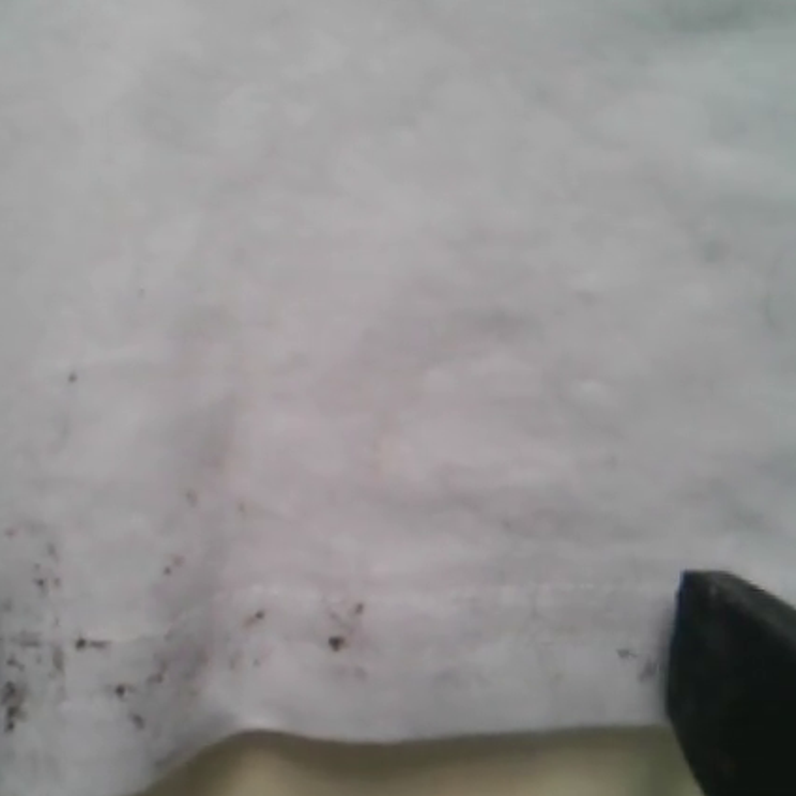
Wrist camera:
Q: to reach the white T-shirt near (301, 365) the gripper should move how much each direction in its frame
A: left: 0.001 m, up: 0.033 m and forward: 0.017 m
